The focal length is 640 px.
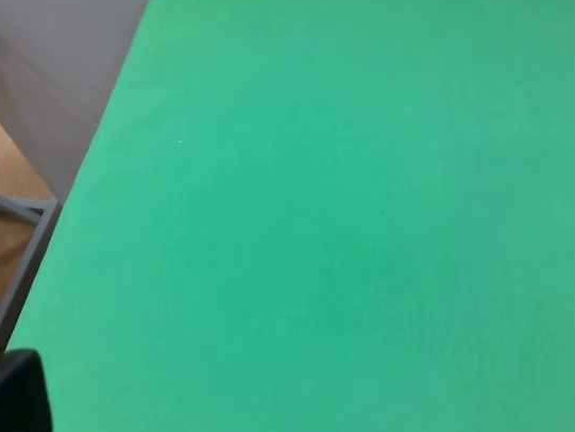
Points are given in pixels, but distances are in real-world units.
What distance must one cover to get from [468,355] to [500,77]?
0.213m

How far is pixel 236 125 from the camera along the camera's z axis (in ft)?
1.535

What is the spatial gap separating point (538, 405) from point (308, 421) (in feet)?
0.389

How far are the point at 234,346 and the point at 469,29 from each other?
0.300m

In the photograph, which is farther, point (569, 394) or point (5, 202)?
point (5, 202)

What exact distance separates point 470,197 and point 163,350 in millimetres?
211

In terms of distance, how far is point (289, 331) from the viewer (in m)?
0.374

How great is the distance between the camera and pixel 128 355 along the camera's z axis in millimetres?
377

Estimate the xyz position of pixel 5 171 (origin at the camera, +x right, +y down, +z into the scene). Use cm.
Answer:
(-68.7, -10.7, 158.8)

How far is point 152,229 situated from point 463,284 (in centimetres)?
20.0

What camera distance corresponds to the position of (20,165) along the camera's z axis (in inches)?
62.71

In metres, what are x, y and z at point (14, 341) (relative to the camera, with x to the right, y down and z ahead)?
(-0.165, 0.075, 0.392)

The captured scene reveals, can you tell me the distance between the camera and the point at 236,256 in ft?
1.332

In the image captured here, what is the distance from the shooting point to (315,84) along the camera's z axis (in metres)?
0.482

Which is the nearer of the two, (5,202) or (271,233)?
(271,233)

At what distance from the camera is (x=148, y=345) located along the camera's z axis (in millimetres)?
379

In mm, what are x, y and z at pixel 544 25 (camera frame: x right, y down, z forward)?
(191, -142, 487)

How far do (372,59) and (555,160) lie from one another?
6.00 inches

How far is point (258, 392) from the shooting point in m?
0.356

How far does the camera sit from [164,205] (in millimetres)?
435

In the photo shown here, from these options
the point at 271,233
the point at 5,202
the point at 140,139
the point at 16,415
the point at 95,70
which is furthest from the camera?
the point at 5,202

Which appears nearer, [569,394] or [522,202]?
[569,394]

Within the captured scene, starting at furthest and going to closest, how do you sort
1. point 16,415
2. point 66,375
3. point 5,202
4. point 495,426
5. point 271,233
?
1. point 5,202
2. point 271,233
3. point 66,375
4. point 495,426
5. point 16,415
